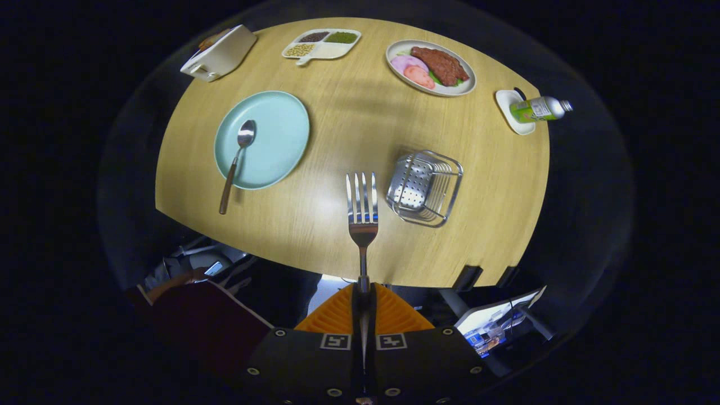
**Give the pixel coordinates of a spoon.**
(246, 134)

**What is the distance between the camera and the rounded light-wood table seen at (349, 129)? Tell me briefly.**
The depth of the rounded light-wood table seen at (349, 129) is 28.3 centimeters.

**Find the blue plate. Give the pixel, then the depth in centimeters.**
(281, 135), 27.3 centimeters

